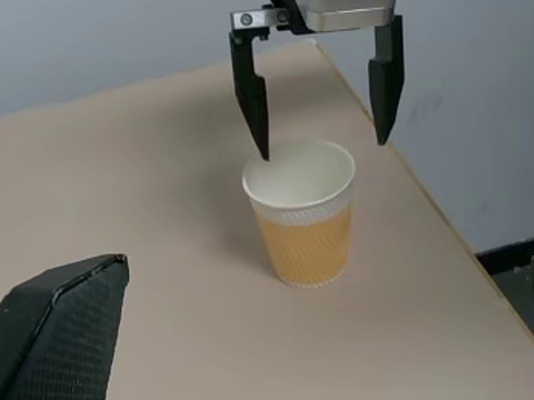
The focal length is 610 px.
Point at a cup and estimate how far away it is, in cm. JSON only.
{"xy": [300, 188], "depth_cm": 41.1}
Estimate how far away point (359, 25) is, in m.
0.27
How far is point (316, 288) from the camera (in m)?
0.41
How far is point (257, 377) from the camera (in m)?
0.37
